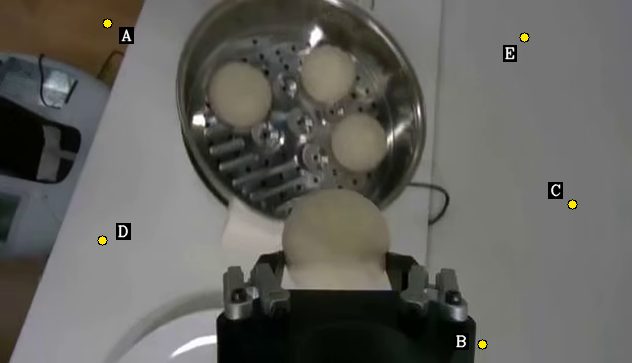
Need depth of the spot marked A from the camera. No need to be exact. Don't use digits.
one hundred twenty-seven centimetres
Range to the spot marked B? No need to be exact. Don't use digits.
forty-seven centimetres
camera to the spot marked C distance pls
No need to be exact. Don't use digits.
thirty-nine centimetres
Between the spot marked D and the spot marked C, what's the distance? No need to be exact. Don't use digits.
sixty-two centimetres
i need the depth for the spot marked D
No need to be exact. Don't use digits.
forty-six centimetres
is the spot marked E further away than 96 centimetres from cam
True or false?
false
